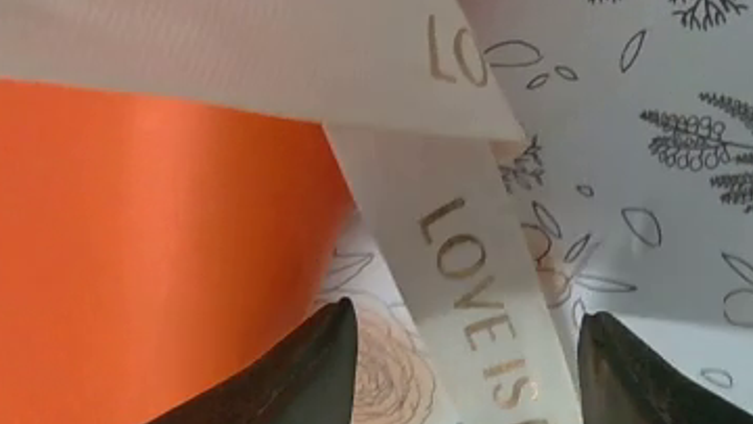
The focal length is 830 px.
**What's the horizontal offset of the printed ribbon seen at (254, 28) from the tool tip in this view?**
left 2.5 centimeters

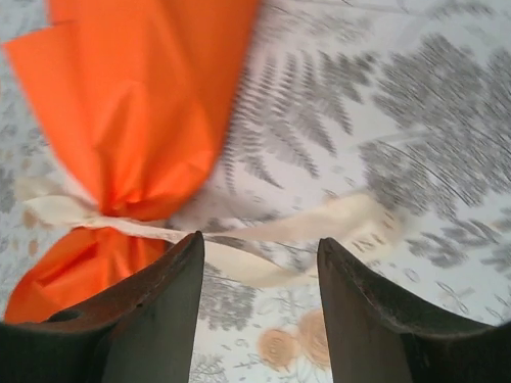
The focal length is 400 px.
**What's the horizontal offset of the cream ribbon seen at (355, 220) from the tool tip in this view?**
right 6.0 centimeters

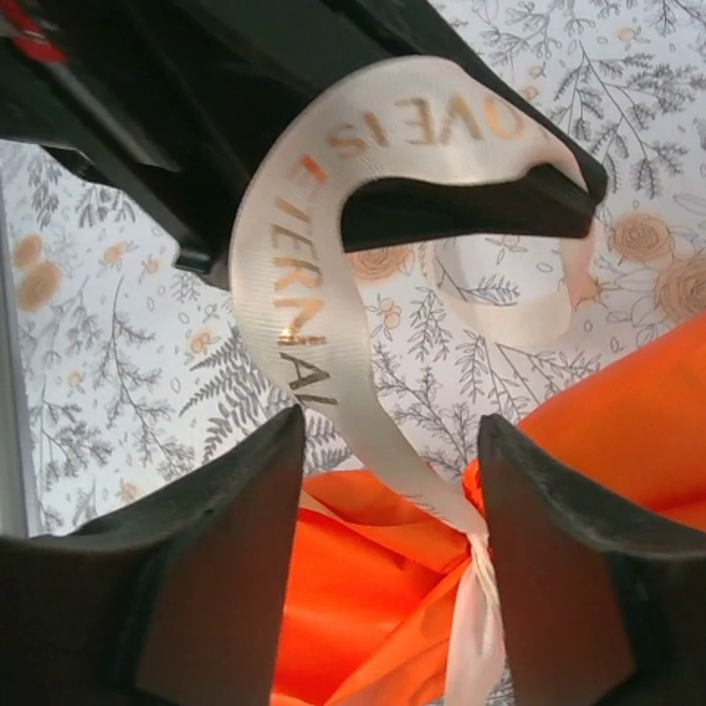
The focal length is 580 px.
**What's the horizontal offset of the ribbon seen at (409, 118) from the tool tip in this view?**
right 0.4 centimeters

